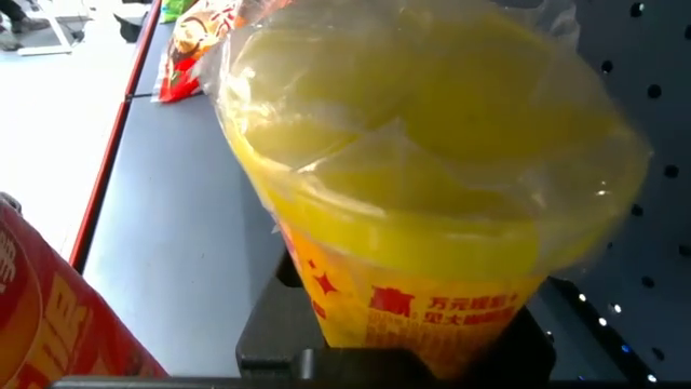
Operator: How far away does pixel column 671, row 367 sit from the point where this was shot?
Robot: Looks like 0.165 meters.
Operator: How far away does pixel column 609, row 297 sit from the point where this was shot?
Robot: Looks like 0.188 meters.
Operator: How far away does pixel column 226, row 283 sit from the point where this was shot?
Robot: Looks like 0.250 meters.
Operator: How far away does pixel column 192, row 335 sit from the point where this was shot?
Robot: Looks like 0.226 meters.
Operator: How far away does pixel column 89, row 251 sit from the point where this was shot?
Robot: Looks like 0.277 meters.
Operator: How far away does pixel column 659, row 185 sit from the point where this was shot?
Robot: Looks like 0.159 meters.
